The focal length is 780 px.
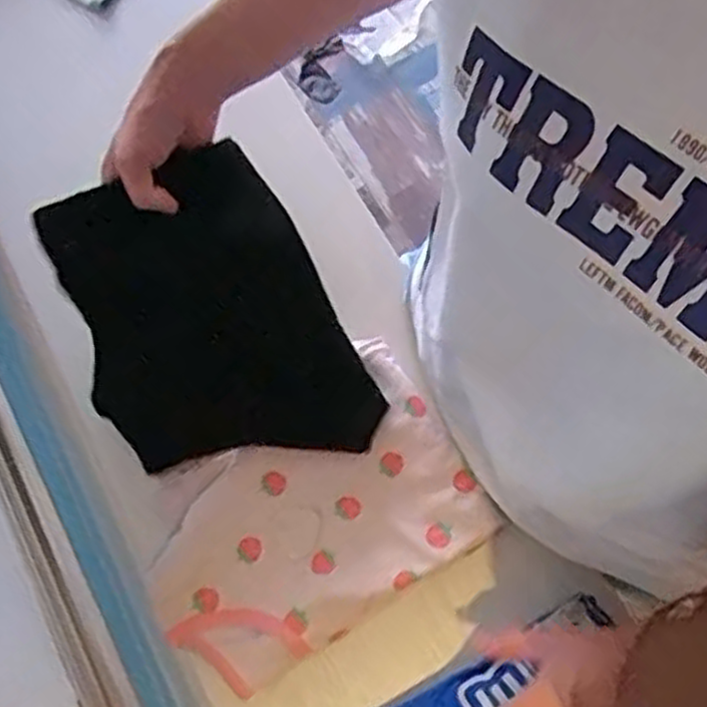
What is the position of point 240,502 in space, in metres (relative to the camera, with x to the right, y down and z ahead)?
(-0.092, 0.122, 0.645)

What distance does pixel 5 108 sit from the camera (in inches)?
41.04

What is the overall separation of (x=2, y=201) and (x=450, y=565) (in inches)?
31.89

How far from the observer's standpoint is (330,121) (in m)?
1.911

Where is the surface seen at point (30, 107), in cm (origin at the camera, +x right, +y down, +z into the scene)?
(-42.6, -32.5, 106.1)

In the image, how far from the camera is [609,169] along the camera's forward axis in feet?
0.744

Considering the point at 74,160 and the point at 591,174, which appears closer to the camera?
the point at 591,174

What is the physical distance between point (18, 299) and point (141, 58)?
38.9cm

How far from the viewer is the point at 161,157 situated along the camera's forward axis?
1.977 ft

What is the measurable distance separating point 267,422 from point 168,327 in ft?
0.369

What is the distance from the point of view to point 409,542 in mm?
631

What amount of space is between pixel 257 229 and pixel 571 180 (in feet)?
1.435

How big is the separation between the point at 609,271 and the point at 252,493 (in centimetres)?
46.2

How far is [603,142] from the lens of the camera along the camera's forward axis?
0.226m

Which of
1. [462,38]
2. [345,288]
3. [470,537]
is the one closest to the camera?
[462,38]

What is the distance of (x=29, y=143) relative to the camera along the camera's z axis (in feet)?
3.572

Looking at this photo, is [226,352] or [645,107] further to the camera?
[226,352]

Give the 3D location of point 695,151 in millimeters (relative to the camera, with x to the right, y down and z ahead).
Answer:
(95, -56, 213)

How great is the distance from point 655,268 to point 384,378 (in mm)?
445

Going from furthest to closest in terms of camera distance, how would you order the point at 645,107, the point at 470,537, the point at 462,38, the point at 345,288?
the point at 345,288 > the point at 470,537 > the point at 462,38 > the point at 645,107

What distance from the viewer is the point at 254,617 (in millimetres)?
620

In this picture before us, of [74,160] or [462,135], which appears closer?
[462,135]

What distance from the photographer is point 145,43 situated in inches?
45.19
